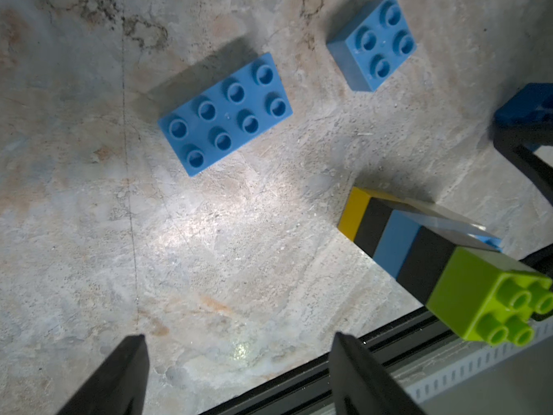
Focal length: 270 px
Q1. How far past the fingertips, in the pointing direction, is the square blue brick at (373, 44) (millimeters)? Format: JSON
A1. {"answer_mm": 92}

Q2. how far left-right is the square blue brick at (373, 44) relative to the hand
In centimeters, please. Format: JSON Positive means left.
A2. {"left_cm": -6.9}

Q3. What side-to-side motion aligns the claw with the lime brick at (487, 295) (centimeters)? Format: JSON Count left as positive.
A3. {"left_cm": -10.2}

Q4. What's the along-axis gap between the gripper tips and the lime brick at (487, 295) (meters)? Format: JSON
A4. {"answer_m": 0.020}

